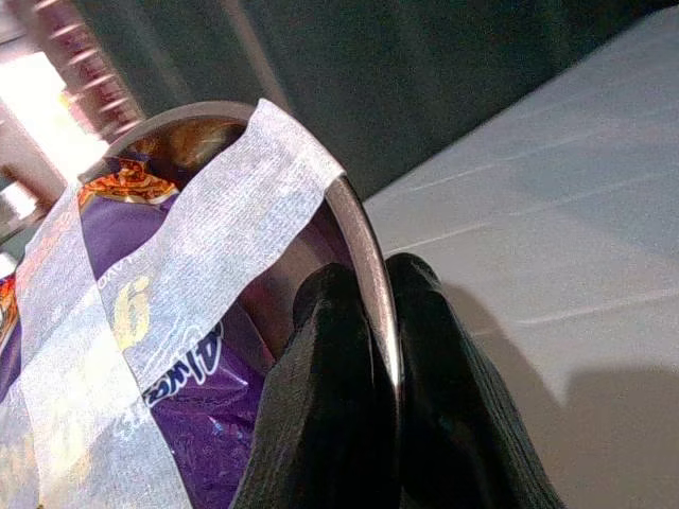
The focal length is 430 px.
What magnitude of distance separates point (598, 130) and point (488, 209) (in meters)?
0.133

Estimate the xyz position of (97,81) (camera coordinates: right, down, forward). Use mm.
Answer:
(-198, -140, 351)

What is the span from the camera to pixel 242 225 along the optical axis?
0.101m

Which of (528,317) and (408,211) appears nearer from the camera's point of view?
(528,317)

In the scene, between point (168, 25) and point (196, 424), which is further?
point (168, 25)

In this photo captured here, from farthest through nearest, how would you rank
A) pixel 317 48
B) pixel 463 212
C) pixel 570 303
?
1. pixel 317 48
2. pixel 463 212
3. pixel 570 303

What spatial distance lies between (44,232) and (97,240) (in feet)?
0.115

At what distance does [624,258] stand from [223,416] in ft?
0.724

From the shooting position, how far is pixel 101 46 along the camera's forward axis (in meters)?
0.345

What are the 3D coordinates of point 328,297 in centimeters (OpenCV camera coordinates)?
(-0.2, 0.8, 8.0)

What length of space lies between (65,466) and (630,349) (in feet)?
0.662

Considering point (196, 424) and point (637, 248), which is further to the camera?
point (637, 248)

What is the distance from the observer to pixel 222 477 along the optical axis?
0.298ft

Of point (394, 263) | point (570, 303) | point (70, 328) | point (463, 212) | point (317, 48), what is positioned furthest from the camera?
point (317, 48)

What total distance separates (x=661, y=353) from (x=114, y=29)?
41.7 cm

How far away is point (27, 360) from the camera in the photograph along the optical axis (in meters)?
0.127

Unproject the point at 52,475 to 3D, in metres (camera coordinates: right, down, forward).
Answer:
(-0.072, 0.056, 0.109)

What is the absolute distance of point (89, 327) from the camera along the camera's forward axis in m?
0.116

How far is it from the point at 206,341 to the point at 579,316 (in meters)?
0.179

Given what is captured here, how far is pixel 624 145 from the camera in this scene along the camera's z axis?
32.5 centimetres

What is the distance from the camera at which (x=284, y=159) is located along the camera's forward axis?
9.8cm

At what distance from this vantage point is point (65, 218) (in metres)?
0.142

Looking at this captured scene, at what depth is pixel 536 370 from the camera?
19.0 centimetres
